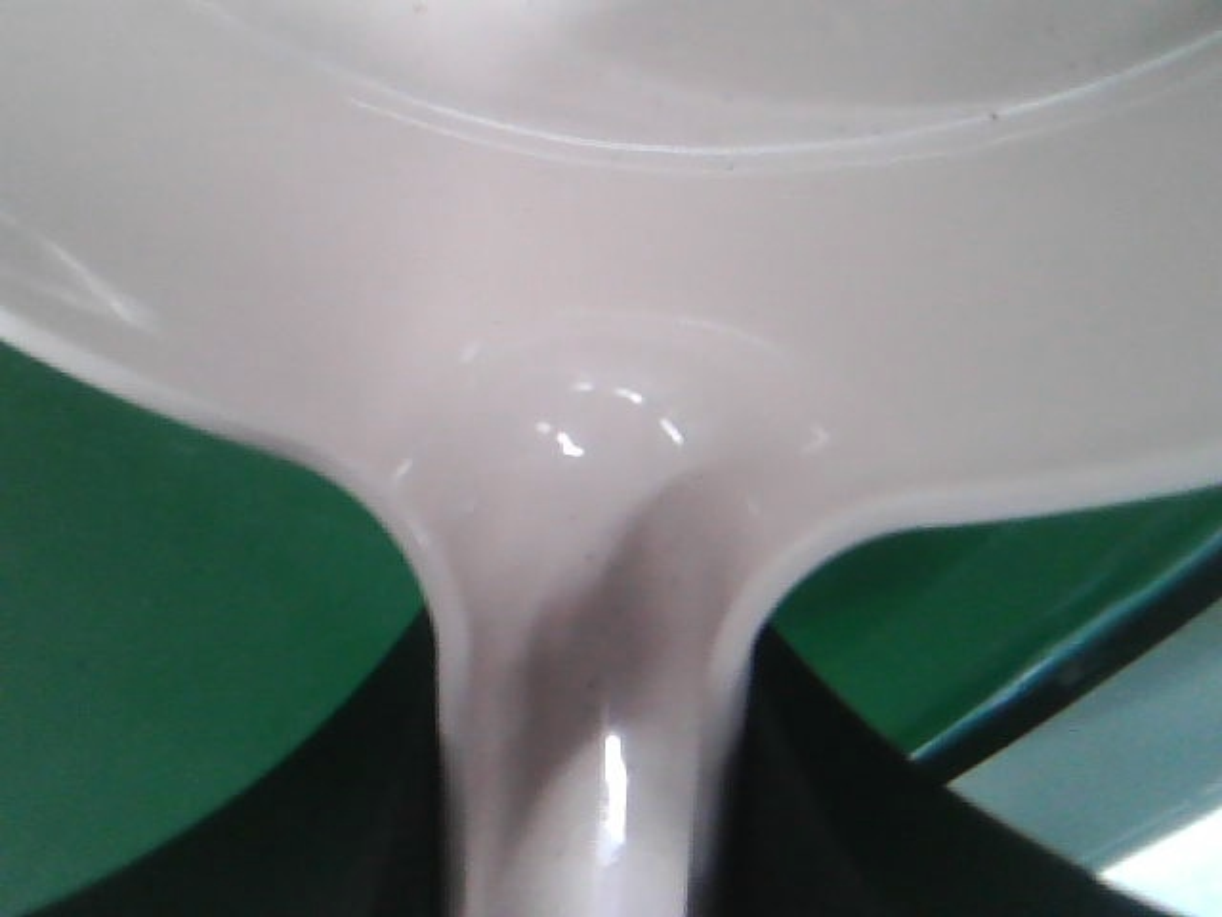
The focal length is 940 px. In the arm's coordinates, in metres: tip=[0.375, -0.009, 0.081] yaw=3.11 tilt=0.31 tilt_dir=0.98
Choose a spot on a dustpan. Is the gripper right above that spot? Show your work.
Dustpan: at (575, 767)
Where the gripper would land: (589, 651)
Error right in the image ~ 0.002 m
Error up in the image ~ 0.007 m, after correcting for the viewing angle (in raw pixels, the point is below the landing spot)
Image right, in the arm's axes = (cos(yaw), sin(yaw)) = (cos(3.11), sin(3.11)) = (-1.000, 0.032)
Image up, in the arm's axes = (-sin(yaw), cos(yaw)) = (-0.032, -1.000)
Move = error right * image right + error up * image up = 0.002 * (-1.000, 0.032) + 0.007 * (-0.032, -1.000) = (-0.002, -0.007) m
New position = tip + move = (0.375, -0.009) + (-0.002, -0.007) = (0.373, -0.016) m
Distance to move = sqrt((-0.002)**2 + (-0.007)**2) = 0.007 m
Lined up (within 0.02 m)? 0.007 < 0.02, so yes
